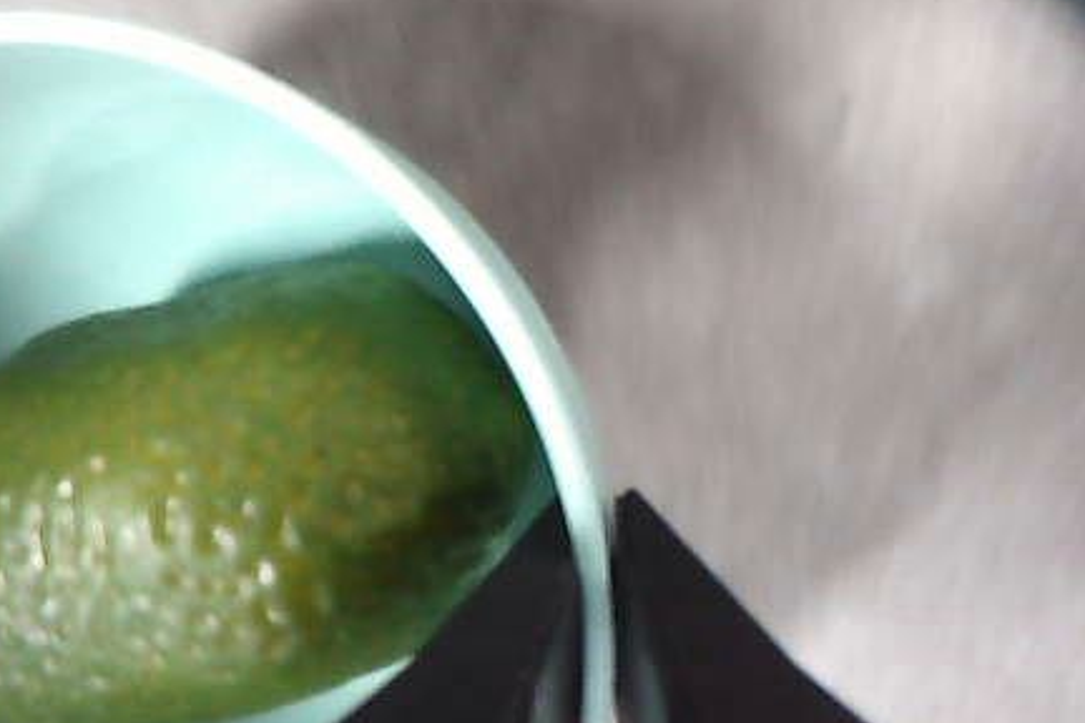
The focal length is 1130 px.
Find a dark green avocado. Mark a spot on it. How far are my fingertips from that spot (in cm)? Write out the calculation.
Where the fingertips would meet: pixel (601, 531), depth ≈ 12.3 cm
Dark green avocado: pixel (209, 503), depth ≈ 11.9 cm
Ahead = object depth − fingertip depth = 11.9 − 12.3 = -0.4 cm
Right of the fingertips ≈ -4.1 cm
Down from the fingertips ≈ -0.4 cm
Distance = √(ahead² + right² + down²) = √((-0.4)² + (-4.1)² + (-0.4)²) = 4.1 cm
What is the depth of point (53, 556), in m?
0.121
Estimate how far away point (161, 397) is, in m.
0.124
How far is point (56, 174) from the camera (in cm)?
15.1
